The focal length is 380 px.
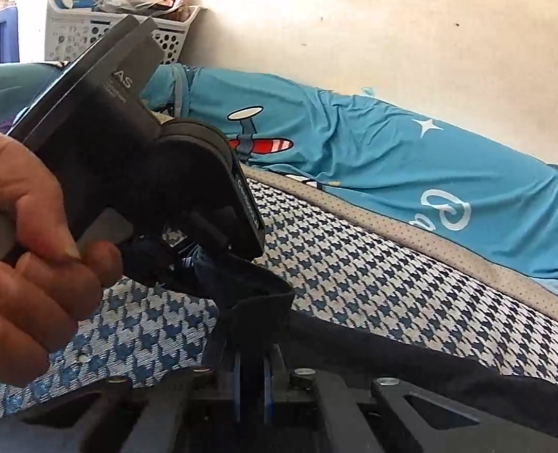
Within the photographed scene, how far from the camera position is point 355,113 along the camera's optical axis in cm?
59.2

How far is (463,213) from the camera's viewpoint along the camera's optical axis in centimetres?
49.2

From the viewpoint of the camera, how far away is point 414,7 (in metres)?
0.573

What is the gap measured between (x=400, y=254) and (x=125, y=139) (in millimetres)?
392

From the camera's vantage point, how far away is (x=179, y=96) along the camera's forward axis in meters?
0.754

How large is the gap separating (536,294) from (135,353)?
45.9cm

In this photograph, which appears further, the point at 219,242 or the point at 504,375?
the point at 504,375

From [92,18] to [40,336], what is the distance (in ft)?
2.476

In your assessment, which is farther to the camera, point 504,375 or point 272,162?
point 272,162

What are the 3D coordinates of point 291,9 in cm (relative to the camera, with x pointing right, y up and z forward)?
(3.4, 46.0, 71.9)

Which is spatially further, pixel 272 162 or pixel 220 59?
pixel 220 59

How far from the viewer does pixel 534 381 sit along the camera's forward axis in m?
0.230

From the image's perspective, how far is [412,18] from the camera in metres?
0.580

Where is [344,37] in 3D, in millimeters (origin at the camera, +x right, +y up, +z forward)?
(129, 362, 665)

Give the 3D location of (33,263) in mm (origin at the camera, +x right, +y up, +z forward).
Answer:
(-85, -11, 114)

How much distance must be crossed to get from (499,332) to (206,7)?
0.932 m

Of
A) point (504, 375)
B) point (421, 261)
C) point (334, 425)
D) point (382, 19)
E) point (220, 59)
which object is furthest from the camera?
point (220, 59)

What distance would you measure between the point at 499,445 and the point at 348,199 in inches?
20.56

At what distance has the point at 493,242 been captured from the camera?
1.536 feet

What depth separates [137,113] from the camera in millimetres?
153

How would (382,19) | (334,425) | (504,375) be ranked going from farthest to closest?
(382,19), (504,375), (334,425)

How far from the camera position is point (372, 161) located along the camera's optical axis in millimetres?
572

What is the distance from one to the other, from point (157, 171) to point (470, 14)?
2.024ft
